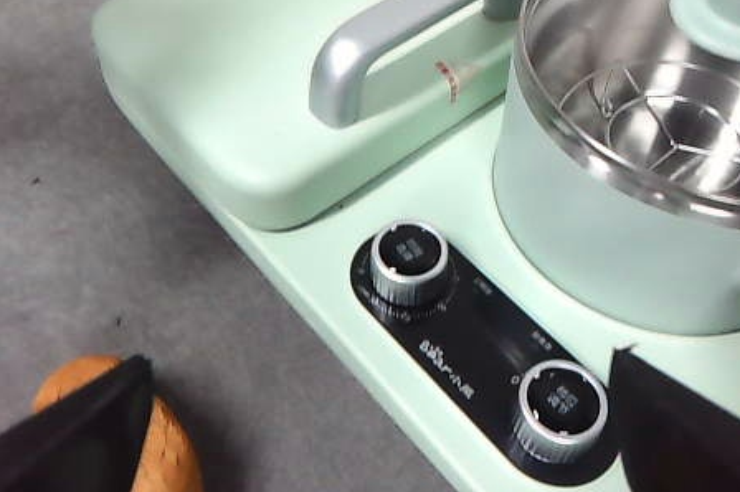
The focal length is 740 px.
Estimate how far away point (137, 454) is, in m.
0.117
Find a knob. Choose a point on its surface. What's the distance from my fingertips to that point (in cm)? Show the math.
Where the fingertips would meet: pixel (385, 377), depth ≈ 12.3 cm
Knob: pixel (562, 406), depth ≈ 27.8 cm
Ahead = object depth - fingertip depth = 27.8 - 12.3 = 15.5 cm
Right of the fingertips ≈ 6.7 cm
Down from the fingertips ≈ 4.8 cm
Distance = sqrt(ahead^2 + right^2 + down^2) = sqrt(15.5^2 + 6.7^2 + 4.8^2) = 17.6 cm
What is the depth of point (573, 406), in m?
0.278
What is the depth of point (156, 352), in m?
0.371
